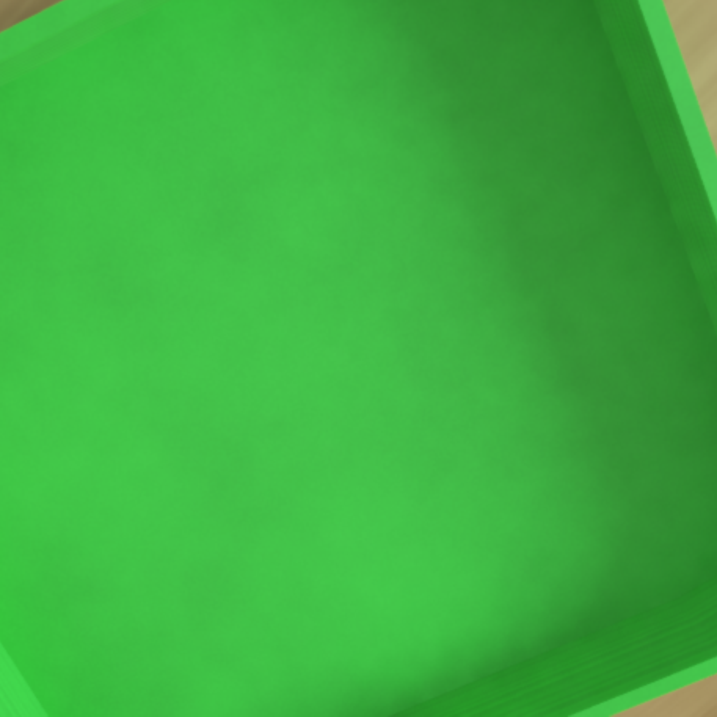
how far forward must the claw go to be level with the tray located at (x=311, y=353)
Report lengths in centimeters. Roughly 10.8 centimeters ahead of the tips.
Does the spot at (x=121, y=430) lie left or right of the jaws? Left, no doubt.
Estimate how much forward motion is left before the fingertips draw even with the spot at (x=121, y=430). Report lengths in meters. Approximately 0.108 meters.
